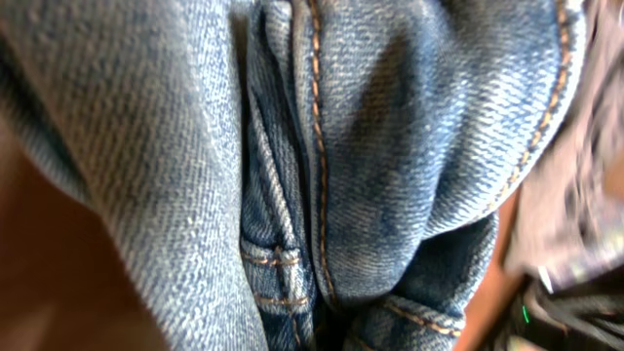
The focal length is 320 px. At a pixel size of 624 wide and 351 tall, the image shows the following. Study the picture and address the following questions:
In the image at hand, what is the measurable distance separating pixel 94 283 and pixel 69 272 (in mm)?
10

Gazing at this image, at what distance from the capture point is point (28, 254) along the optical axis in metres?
0.115

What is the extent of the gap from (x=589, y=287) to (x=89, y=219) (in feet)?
1.026

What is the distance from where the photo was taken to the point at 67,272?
0.406 ft

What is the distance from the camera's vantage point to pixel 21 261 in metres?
0.114

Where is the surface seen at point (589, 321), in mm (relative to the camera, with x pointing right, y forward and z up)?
(201, 229, -106)

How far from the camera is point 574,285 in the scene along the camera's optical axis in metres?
0.232

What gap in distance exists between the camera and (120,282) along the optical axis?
0.137m

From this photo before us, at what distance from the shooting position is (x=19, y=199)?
0.361ft

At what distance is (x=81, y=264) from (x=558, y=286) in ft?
0.995

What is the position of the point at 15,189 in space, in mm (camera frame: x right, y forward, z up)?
(-103, 109, -5)

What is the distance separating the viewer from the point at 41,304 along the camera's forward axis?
4.75 inches

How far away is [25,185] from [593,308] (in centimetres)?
33.7

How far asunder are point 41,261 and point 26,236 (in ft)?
0.037

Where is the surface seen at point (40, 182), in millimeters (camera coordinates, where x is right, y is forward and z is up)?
(-98, 112, -2)

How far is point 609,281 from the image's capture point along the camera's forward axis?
223mm

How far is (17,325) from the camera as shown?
0.117m
